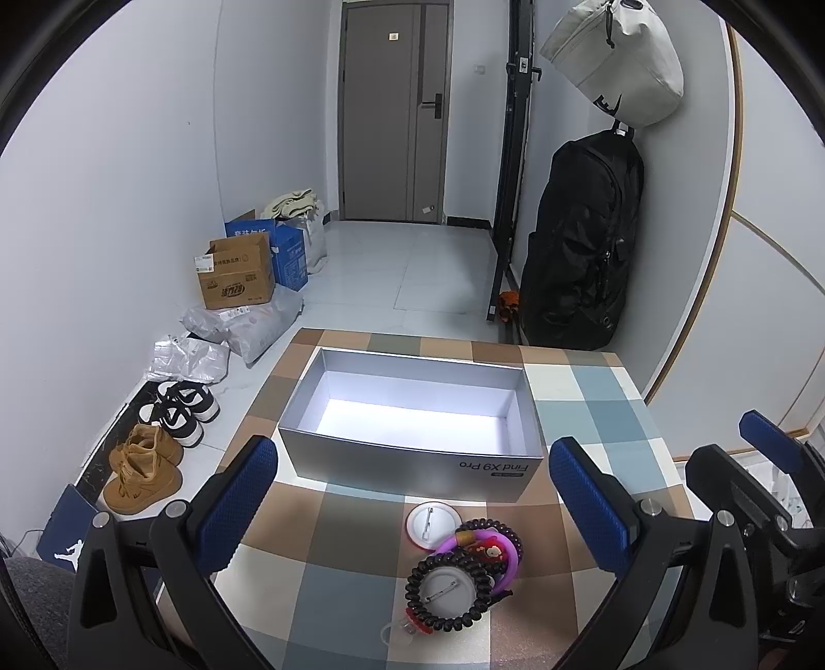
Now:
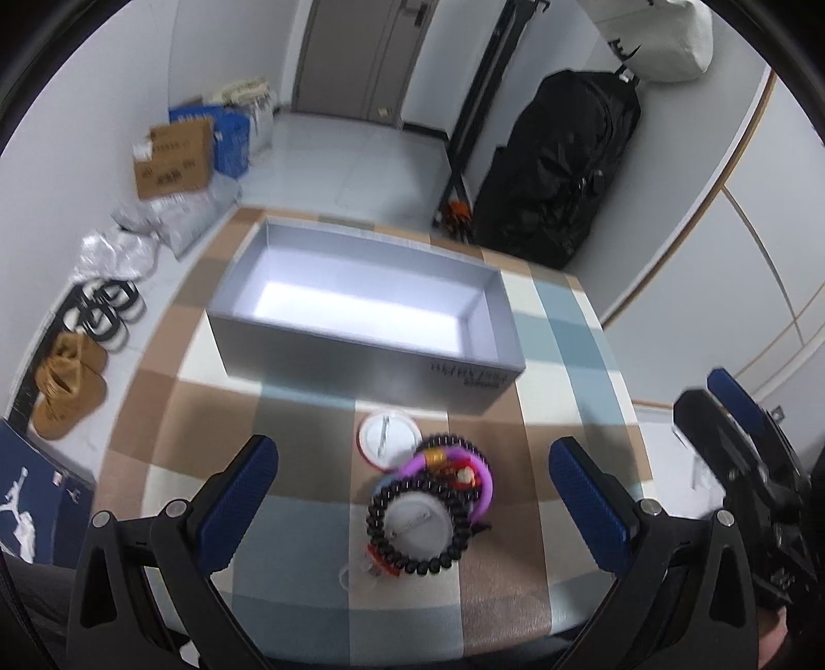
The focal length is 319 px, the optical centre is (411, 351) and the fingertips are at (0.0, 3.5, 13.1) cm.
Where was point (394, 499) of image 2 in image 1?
[429, 571]
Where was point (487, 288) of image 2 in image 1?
[517, 388]
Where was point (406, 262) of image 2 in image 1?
[444, 374]
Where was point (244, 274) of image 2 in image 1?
[309, 394]
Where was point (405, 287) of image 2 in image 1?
[446, 395]
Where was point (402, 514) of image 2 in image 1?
[435, 583]
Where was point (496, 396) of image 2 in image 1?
[526, 482]
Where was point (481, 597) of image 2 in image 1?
[510, 656]
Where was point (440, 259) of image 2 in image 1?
[475, 368]
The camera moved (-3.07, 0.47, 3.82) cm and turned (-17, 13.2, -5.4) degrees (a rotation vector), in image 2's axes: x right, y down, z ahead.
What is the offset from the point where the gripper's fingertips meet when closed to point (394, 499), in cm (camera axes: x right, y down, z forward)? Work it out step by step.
Same point in image 1: (429, 571)
Lens distortion: noticeable, but triangulation still works here
Without the rotation = (429, 571) rotated by (17, -13.2, 5.4) degrees = (343, 452)
Shift in x = 343 - 394 = -51 px
Pixels from centre = 343 - 411 = -68 px
Depth = (focal length × move right - pixels from centre × move ahead) / shift = (319 × (-3.07) - (-68) × 3.82) / (-51) = (-979.33 - (-259.76)) / (-51) = -719.57 / (-51) = 14.1 cm
Right of the camera ≈ -0.8 cm
Down from the camera ≈ 7.1 cm
From the fingertips = (right, down, depth) - fingertips = (-0.8, 7.1, 14.1) - (0.0, 3.5, 13.1) = (-0.8, 3.6, 1.0) cm
Between the fingers? no
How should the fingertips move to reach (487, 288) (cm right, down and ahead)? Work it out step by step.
Same point in image 1: (517, 388)
Lens distortion: small
Without the rotation = (517, 388) rotated by (17, -13.2, 5.4) degrees = (441, 299)
Shift in x = 441 - 487 = -46 px
Pixels from centre = 441 - 411 = 30 px
Depth = (focal length × move right - pixels from centre × move ahead) / shift = (319 × (-3.07) - 30 × 3.82) / (-46) = (-979.33 - 114.6) / (-46) = -1093.93 / (-46) = 23.8 cm
Right of the camera ≈ 5.9 cm
Down from the camera ≈ -4.9 cm
From the fingertips = (right, down, depth) - fingertips = (5.9, -4.9, 23.8) - (0.0, 3.5, 13.1) = (5.9, -8.4, 10.7) cm
Between the fingers? no
